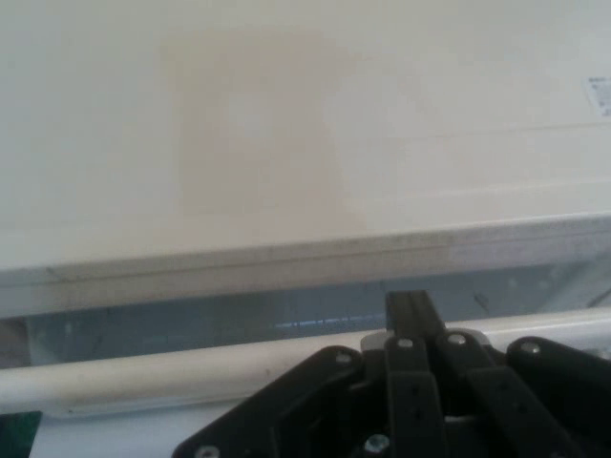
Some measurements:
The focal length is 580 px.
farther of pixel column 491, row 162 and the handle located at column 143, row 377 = pixel column 491, row 162
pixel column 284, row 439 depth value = 11.1 cm
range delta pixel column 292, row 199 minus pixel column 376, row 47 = -5.2 cm
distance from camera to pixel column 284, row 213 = 27.5 cm
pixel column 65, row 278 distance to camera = 26.5 cm
